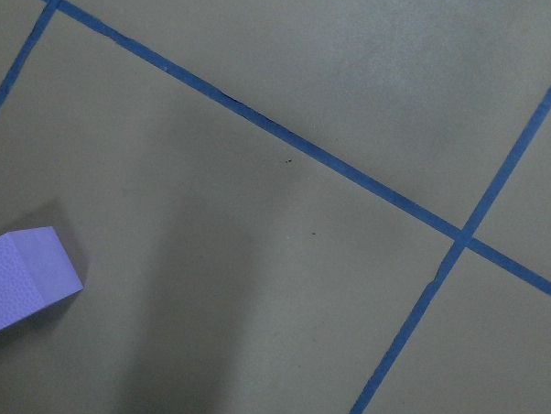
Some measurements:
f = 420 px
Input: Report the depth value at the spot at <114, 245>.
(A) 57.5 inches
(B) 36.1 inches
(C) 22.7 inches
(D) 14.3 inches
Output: (D) 14.3 inches
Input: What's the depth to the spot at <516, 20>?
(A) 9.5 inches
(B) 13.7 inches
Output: (B) 13.7 inches
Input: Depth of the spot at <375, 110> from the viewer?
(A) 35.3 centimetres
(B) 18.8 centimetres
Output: (A) 35.3 centimetres
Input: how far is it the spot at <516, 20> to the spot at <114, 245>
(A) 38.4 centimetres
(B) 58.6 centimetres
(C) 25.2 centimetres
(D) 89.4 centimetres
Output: (A) 38.4 centimetres
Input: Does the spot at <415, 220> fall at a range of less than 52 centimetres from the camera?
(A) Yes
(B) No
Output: (A) Yes
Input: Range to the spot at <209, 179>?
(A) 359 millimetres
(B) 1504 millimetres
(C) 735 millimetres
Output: (A) 359 millimetres
